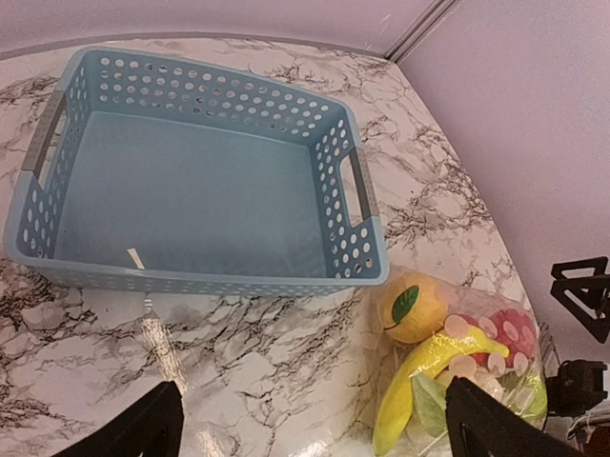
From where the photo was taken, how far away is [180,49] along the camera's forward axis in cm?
37.1

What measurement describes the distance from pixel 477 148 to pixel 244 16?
0.53m

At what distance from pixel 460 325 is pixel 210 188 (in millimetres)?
280

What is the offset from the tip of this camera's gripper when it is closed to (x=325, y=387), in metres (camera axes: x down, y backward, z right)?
(0.096, -0.198, 0.014)

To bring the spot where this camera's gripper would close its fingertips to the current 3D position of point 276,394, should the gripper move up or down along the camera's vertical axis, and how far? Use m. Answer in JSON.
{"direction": "down", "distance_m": 0.091}

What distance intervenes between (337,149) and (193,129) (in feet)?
0.54

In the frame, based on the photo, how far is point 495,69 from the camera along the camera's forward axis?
534 millimetres

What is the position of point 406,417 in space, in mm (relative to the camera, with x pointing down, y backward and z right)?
(164, -250, 86)

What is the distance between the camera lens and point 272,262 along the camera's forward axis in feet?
1.04

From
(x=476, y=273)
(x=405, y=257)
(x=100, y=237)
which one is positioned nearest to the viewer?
(x=100, y=237)

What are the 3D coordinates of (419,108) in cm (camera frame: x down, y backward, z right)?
(-27.3, -62.8, 23.4)

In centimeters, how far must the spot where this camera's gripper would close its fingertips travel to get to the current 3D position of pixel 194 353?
18.9

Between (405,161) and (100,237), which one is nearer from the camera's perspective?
(100,237)

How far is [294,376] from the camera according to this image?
0.925ft

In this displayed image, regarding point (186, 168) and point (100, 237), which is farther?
point (186, 168)

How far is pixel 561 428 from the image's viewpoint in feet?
1.54

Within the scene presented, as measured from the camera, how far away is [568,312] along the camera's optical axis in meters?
0.53

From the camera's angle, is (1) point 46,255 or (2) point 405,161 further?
(2) point 405,161

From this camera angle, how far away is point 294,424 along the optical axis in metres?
0.26

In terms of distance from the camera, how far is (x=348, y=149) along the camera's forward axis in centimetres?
33.3

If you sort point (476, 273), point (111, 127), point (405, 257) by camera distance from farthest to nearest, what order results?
point (476, 273) > point (405, 257) > point (111, 127)

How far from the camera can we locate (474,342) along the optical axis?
0.27 metres

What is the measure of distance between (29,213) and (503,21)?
2.597ft

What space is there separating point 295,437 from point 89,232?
0.857 ft

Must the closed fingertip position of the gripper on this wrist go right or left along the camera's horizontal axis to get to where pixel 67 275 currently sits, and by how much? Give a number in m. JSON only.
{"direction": "left", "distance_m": 0.163}

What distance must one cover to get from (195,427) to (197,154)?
26.6 cm

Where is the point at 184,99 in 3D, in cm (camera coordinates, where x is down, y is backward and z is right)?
(-14.1, -29.7, -13.1)
